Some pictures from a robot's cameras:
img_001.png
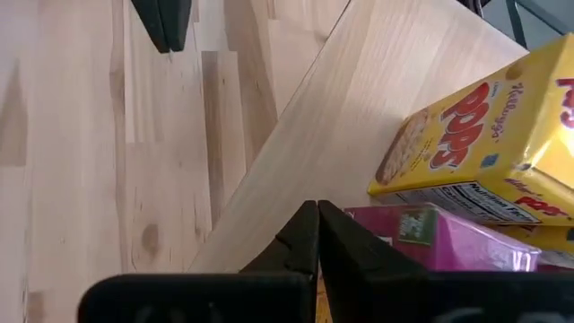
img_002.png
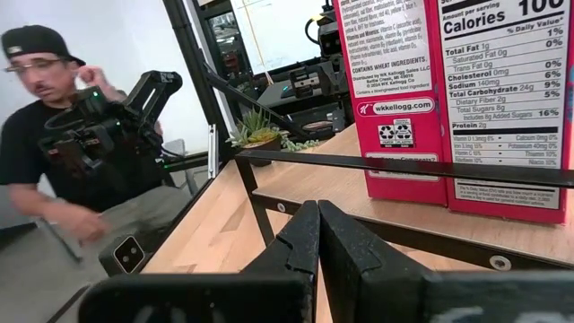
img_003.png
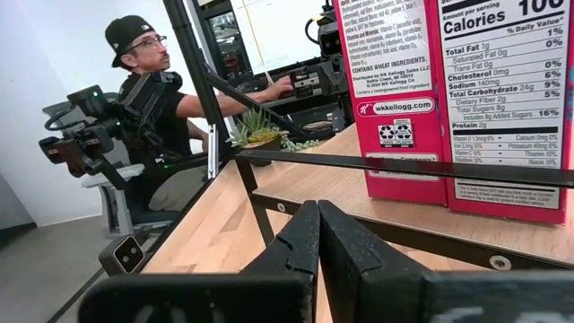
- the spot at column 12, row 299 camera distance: 194.5 centimeters.
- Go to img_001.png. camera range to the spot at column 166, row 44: 9.3 centimeters.
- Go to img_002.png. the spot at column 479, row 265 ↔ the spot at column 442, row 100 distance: 7.2 centimeters.
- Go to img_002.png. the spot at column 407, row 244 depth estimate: 14.7 centimeters.
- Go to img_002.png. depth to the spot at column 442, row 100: 12.3 centimeters.
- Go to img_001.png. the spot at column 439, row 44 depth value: 26.1 centimeters.
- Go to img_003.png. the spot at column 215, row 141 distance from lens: 76.9 centimeters.
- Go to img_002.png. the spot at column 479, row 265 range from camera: 12.4 centimeters.
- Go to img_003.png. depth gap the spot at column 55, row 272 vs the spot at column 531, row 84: 201.9 centimeters.
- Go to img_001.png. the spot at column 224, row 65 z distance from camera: 36.6 centimeters.
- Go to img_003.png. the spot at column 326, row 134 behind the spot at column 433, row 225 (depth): 62.3 centimeters.
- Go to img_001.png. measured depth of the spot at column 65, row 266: 29.2 centimeters.
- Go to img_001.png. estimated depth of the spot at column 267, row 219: 20.2 centimeters.
